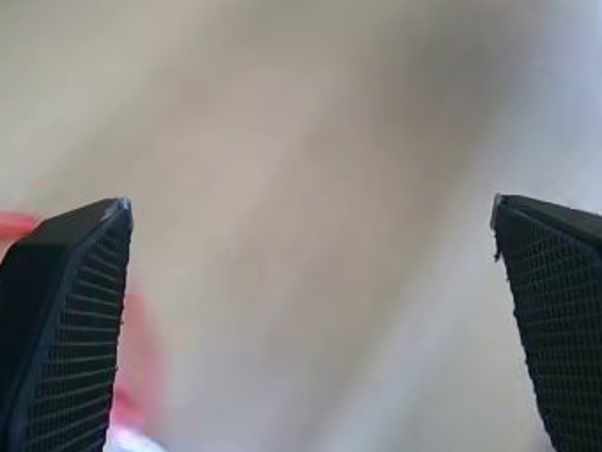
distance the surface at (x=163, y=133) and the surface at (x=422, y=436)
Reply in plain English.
They're about 13.2 cm apart.
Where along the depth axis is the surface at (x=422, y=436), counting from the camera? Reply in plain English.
Looks like 21.0 cm.
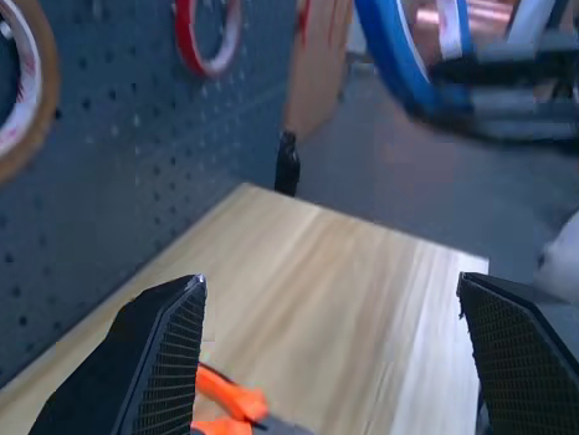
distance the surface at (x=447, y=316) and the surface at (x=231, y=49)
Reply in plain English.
They're about 30.8 cm apart.
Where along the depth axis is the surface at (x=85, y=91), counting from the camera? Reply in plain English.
Looks like 29.2 cm.
